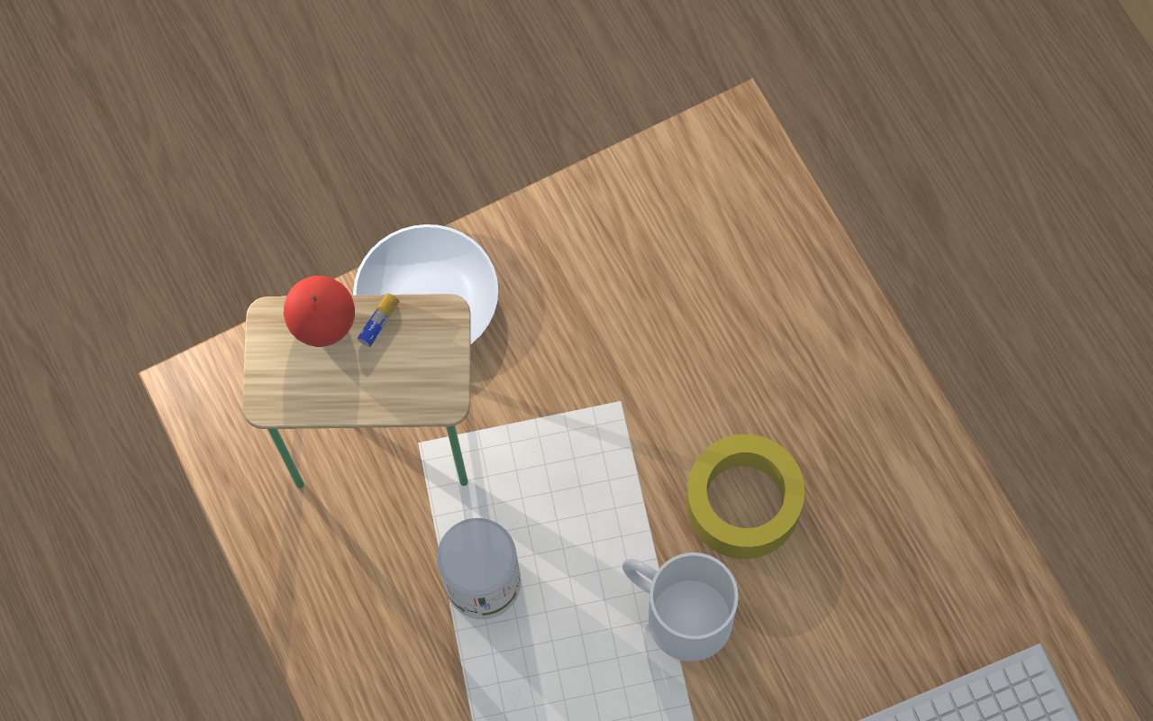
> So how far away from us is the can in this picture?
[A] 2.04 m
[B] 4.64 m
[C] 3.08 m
A
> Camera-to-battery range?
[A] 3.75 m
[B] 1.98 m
B
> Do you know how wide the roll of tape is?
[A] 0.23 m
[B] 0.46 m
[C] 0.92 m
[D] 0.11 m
D
